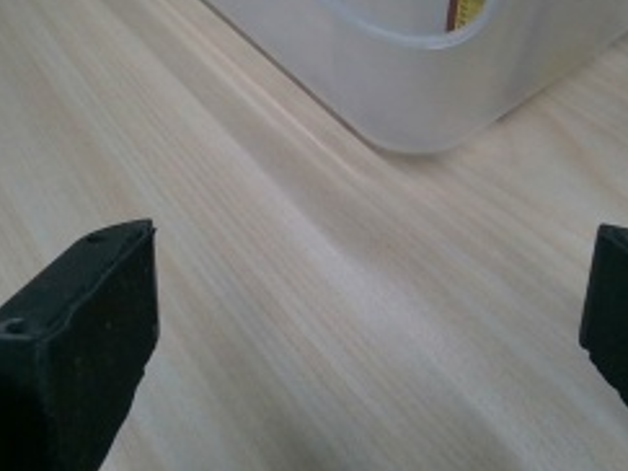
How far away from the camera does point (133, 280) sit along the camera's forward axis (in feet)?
0.282

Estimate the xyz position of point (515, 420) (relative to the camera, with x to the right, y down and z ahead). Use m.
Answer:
(0.046, 0.042, 0.129)

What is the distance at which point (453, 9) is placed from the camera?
0.159 metres

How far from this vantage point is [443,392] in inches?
5.24

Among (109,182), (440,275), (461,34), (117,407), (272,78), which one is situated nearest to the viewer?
(117,407)

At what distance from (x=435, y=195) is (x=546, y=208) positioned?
32 millimetres

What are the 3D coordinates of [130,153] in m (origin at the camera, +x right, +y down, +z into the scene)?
(-0.058, -0.026, 0.178)

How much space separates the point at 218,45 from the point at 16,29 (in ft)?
0.271

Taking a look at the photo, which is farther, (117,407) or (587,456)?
(587,456)

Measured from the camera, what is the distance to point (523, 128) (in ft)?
0.586

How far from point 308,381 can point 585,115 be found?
0.409 ft

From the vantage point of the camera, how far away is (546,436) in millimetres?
127

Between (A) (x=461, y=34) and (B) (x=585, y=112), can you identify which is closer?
(A) (x=461, y=34)

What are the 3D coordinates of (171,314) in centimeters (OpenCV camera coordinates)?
(-3.7, 2.0, 14.7)

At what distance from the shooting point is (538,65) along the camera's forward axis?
0.534 ft

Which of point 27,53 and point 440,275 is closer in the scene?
point 440,275

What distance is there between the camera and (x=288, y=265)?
153 millimetres

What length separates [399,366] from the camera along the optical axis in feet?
0.449

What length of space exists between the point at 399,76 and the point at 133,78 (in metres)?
0.106

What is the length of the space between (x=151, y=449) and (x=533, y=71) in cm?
14.4

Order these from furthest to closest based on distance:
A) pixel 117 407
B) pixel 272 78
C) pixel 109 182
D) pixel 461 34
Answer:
pixel 272 78 → pixel 109 182 → pixel 461 34 → pixel 117 407

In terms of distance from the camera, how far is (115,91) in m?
0.194

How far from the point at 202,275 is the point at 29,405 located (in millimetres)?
89
